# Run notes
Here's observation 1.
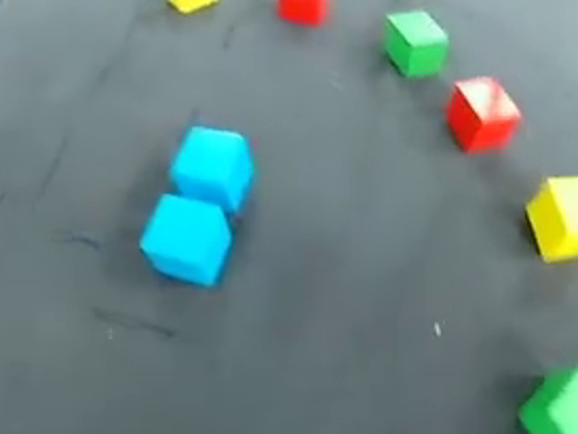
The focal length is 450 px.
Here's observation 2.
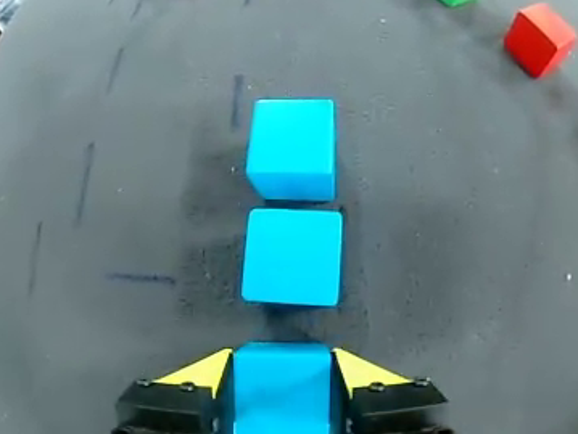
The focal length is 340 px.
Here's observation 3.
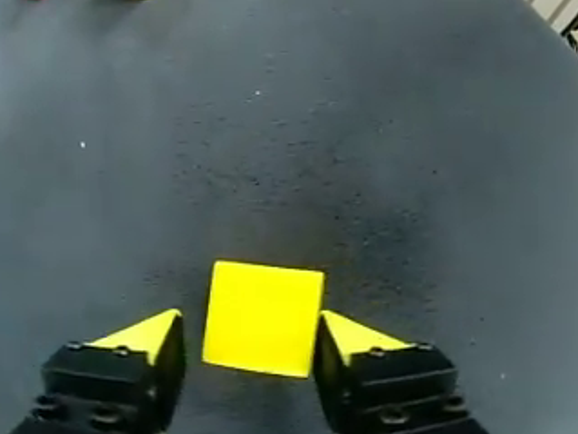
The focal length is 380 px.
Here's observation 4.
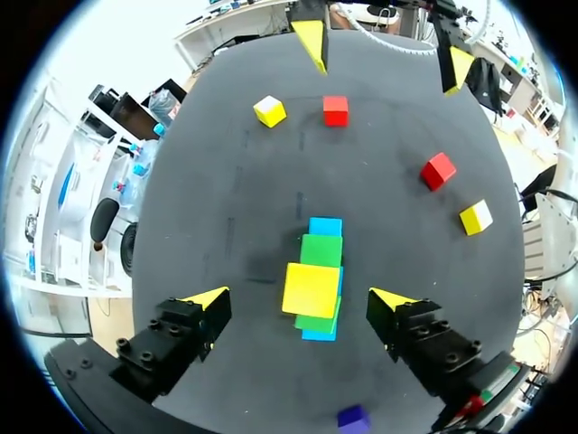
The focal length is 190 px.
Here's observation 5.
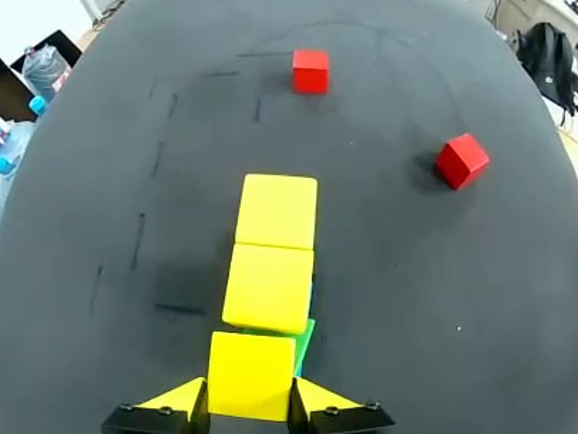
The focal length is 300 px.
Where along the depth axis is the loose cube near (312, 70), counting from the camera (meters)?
about 0.243 metres
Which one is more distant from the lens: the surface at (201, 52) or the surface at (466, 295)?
the surface at (201, 52)
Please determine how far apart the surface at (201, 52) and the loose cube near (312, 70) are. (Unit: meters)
about 0.149 metres
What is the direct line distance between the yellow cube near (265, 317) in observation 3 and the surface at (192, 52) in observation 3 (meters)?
about 0.114 metres
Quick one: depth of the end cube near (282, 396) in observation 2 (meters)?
about 0.093 metres
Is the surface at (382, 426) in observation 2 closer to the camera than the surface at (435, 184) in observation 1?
yes
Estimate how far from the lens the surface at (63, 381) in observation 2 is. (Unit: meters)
about 0.130 metres
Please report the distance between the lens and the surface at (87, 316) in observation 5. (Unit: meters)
about 0.185 metres
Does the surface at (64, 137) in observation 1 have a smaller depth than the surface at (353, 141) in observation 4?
no
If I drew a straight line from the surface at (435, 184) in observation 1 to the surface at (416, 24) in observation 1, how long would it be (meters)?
about 0.109 metres
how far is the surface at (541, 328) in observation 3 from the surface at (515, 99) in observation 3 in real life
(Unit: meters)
about 0.096 metres
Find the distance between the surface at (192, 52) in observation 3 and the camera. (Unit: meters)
about 0.148 metres
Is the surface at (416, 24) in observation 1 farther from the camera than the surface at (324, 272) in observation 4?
yes
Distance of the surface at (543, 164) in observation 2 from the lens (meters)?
about 0.131 metres
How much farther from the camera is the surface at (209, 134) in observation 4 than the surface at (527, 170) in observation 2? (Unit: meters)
0.141 metres
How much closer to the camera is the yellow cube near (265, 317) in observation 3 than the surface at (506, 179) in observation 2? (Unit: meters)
0.035 metres
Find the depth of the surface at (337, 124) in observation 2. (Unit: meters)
about 0.148 metres
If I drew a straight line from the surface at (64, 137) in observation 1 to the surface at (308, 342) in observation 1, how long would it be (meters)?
about 0.208 metres
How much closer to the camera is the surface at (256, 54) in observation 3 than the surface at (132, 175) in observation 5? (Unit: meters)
0.089 metres
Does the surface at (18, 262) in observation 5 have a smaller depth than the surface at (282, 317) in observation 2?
no
